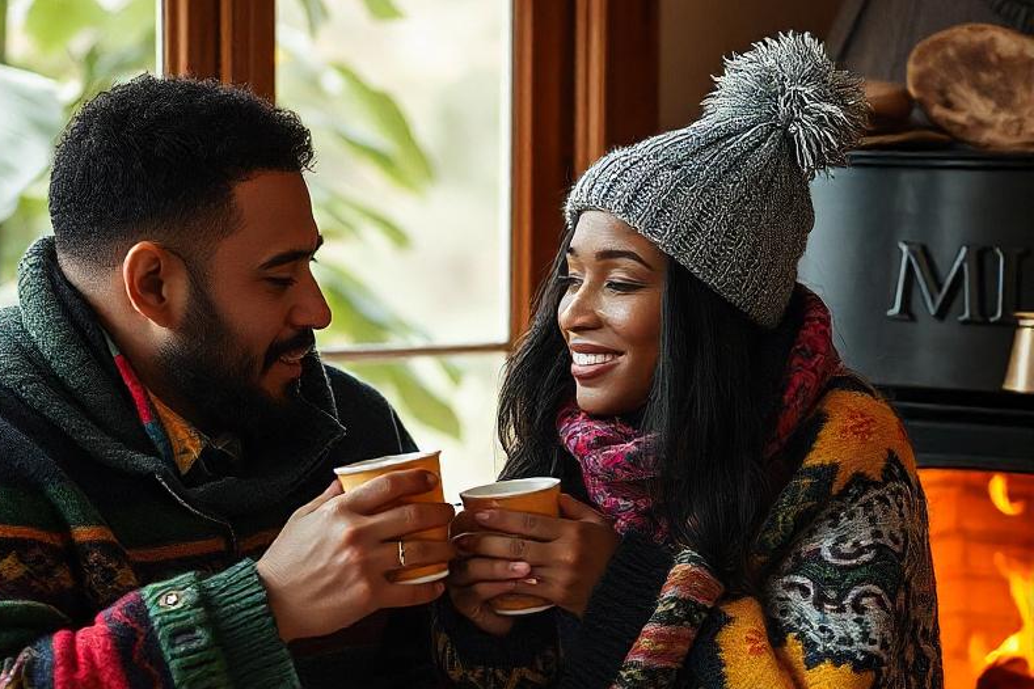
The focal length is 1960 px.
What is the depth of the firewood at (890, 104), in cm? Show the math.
Endpoints: (887, 81), (887, 134)
True span ≈ 8.4 cm
Span in pixels = 134 - 81 = 53 px
Distance from the camera = focal length · true span / span in pixels = 1960 · 8.4 / 53 = 310.6 cm
